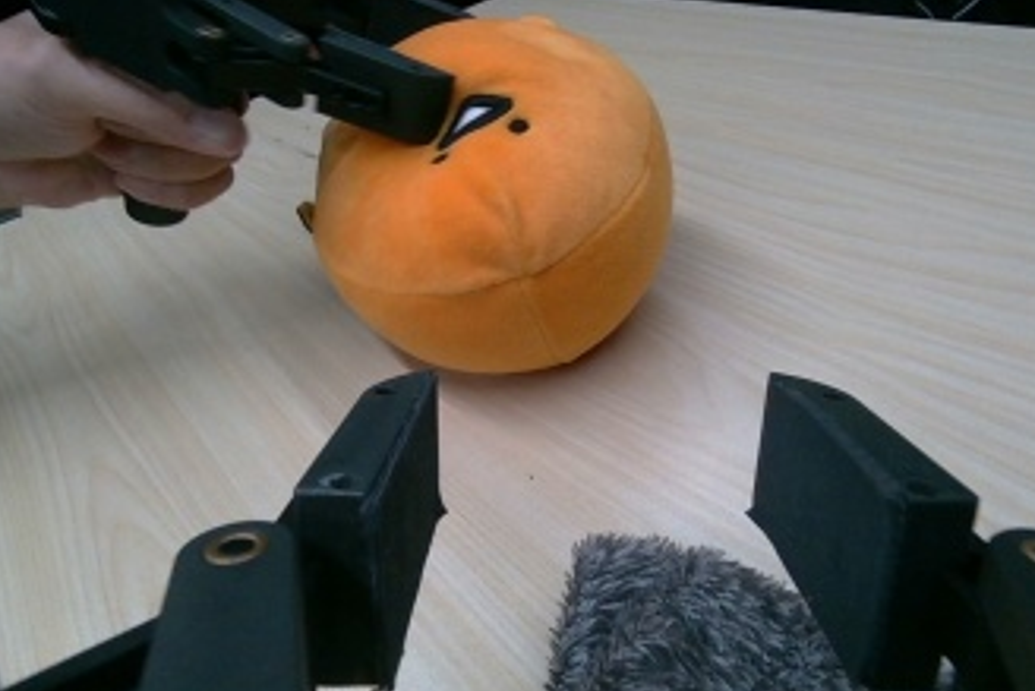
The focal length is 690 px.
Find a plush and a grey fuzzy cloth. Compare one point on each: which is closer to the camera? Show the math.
Plush: at (490, 231), depth ≈ 19.9 cm
Grey fuzzy cloth: at (692, 657), depth ≈ 14.3 cm
Compare the depths: 14.3 < 19.9
Closer to the camera: grey fuzzy cloth
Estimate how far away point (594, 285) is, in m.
0.214
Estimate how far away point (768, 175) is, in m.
0.333
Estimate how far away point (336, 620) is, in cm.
7.4
